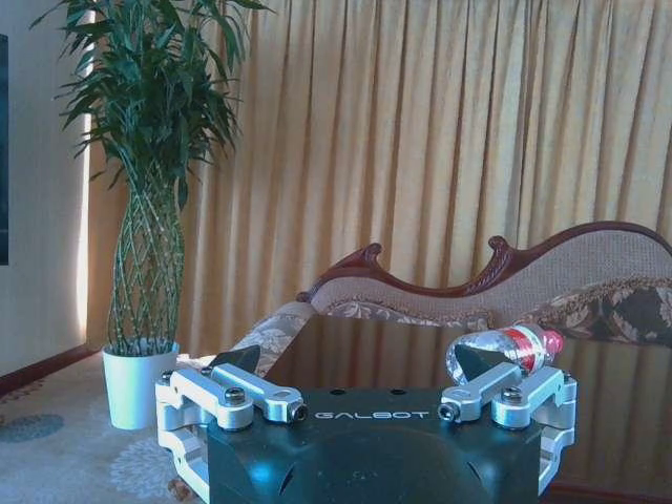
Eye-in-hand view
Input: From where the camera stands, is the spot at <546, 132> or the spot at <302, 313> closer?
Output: The spot at <302, 313>
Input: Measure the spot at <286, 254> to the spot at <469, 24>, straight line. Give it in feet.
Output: 5.5ft
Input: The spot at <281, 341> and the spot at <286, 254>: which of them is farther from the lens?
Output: The spot at <286, 254>
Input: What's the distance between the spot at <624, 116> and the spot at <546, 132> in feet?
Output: 1.4ft
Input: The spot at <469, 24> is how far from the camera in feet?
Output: 7.5ft
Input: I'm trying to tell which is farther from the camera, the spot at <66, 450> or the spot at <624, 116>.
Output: The spot at <624, 116>
